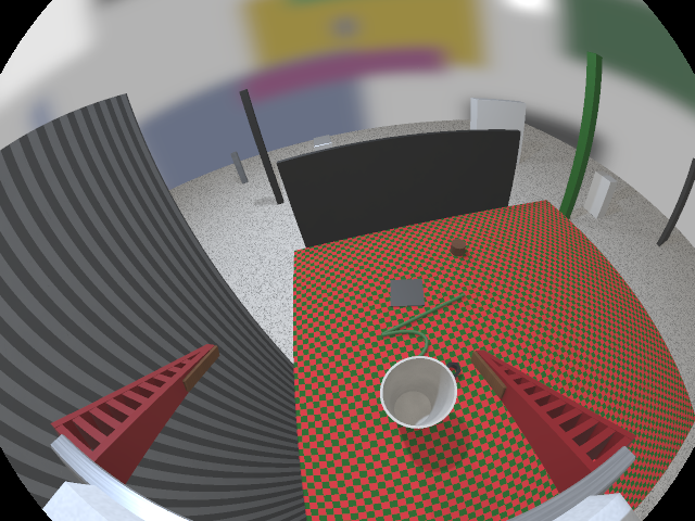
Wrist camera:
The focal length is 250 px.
Question: Would a 42 centimetres advance of the TCP along its approach vector fall short of the cup?
Answer: No

Question: gripper pushed 60 centimetres where it points... still short of the tile?
Answer: No

Question: gripper has to go left to reach the tile?
Answer: No

Question: how far is the point at 341,322 away from the gripper tips
In cm, please. Tell me briefly.
Answer: 37.3 centimetres in a straight line.

Question: In the direction the fingers point, how far is the nut ahead of the jaws? In cm, please. Tell me briefly.
Answer: 22.5 centimetres from the fingertips.

